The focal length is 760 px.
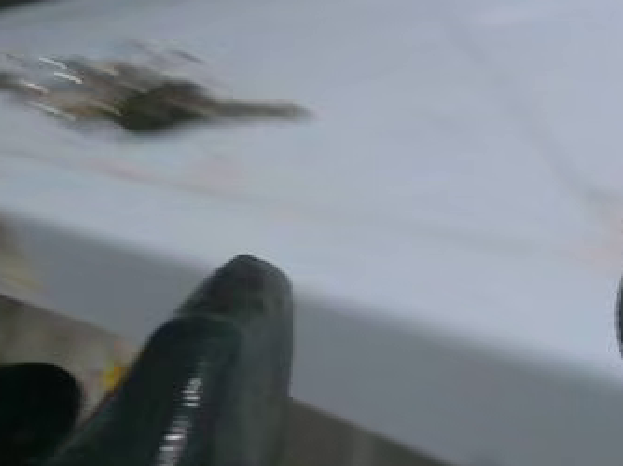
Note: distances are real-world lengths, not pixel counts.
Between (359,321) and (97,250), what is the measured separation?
0.101m

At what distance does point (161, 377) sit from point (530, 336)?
103 mm

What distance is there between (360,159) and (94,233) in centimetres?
8.8

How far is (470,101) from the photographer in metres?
0.293

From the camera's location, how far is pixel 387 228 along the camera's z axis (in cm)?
21.0

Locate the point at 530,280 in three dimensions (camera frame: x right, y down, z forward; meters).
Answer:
(0.051, 0.011, 0.174)

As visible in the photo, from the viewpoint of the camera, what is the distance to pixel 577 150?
0.765 feet

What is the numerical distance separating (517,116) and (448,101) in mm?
36

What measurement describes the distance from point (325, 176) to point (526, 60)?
0.135 metres

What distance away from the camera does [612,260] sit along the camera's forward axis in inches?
6.83

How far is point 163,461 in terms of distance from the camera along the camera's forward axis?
0.202 ft

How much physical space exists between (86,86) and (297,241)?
0.227m

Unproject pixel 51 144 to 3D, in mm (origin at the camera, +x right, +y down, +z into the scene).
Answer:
(-106, -36, 329)

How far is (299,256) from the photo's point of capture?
0.668 ft

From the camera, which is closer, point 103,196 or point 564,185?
point 564,185

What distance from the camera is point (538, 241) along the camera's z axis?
0.189m

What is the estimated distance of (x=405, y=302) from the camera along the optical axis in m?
0.175

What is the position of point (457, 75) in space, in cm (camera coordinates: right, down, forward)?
(6.4, -6.9, 32.7)

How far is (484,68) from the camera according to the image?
0.329 m
